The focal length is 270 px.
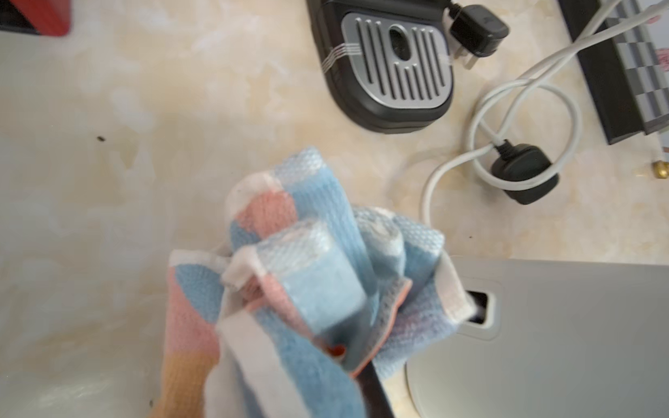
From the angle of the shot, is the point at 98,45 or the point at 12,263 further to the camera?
the point at 98,45

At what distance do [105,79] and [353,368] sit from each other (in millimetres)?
178

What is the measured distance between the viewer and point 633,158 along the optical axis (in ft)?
1.387

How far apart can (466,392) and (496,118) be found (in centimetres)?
24.6

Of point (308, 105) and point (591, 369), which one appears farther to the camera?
point (308, 105)

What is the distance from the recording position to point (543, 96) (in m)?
0.332

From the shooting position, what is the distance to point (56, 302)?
0.405 feet

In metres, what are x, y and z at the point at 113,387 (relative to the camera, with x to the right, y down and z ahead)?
(-0.103, 0.077, 0.129)

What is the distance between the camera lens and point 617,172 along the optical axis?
1.281 feet

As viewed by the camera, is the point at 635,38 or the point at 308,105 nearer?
the point at 308,105

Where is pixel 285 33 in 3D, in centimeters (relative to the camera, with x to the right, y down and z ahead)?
(-3.6, -11.9, 19.0)

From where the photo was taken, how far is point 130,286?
0.136 metres

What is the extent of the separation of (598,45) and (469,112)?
28.3 cm

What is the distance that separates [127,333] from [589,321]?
20.9 cm

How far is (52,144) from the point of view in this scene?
0.421 feet

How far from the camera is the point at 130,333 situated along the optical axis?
0.134m

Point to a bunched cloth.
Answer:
(310, 285)

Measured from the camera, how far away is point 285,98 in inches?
7.22
